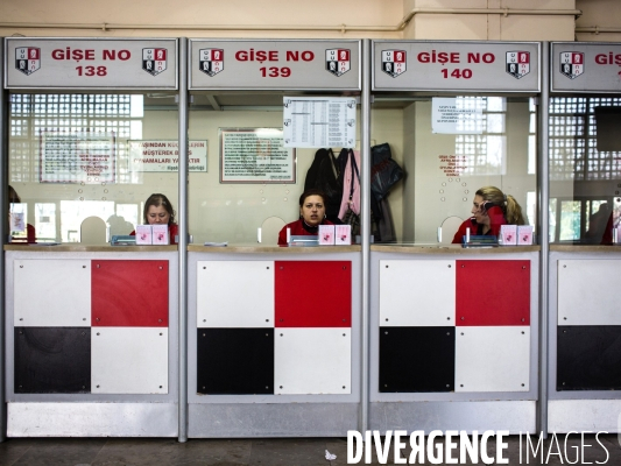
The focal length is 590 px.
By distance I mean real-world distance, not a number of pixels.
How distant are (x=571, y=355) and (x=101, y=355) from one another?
110 inches

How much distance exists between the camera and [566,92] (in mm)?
3581

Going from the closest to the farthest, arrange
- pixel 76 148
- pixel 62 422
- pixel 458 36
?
pixel 62 422
pixel 76 148
pixel 458 36

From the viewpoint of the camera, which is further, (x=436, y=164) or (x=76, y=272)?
(x=436, y=164)

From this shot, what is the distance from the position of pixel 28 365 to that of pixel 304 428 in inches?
65.2

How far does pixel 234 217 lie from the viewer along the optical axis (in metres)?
4.51

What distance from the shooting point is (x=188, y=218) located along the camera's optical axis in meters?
3.53

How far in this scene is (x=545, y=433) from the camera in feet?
11.7

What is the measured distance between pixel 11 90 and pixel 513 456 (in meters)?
3.58

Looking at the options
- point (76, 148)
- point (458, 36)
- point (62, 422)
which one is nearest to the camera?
point (62, 422)

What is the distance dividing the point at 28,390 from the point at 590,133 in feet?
13.2

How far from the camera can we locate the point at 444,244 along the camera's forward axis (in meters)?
3.89

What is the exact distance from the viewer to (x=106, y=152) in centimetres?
414

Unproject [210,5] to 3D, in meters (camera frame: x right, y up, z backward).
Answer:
(-0.93, 2.12, -5.51)

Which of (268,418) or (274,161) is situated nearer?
(268,418)

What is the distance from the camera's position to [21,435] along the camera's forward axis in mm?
3433

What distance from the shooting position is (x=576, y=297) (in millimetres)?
3601

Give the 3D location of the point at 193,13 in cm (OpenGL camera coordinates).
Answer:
(-108, 204, -551)

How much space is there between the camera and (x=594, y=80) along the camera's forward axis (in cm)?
358

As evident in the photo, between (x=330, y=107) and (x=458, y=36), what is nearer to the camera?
(x=330, y=107)

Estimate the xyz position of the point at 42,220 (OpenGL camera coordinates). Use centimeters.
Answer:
(-180, 8, -397)

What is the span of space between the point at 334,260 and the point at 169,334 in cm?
106

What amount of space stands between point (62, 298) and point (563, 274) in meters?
2.98
